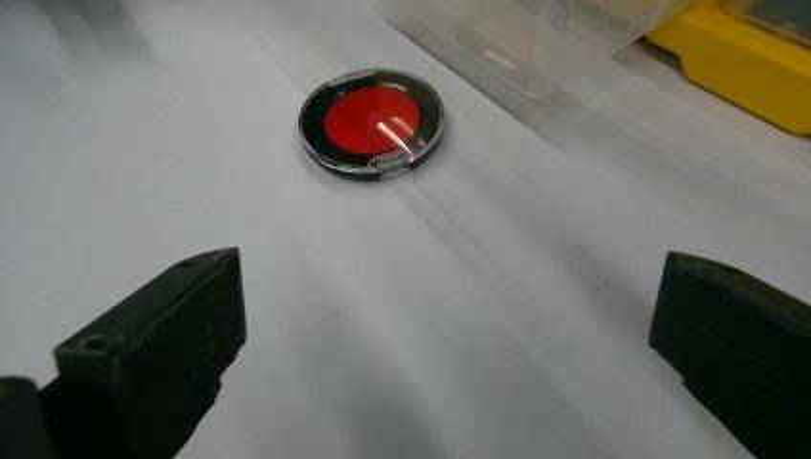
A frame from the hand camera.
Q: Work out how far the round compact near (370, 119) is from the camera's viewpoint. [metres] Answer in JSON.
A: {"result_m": 0.178}
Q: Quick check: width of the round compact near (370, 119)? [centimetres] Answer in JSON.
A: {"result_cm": 6.1}
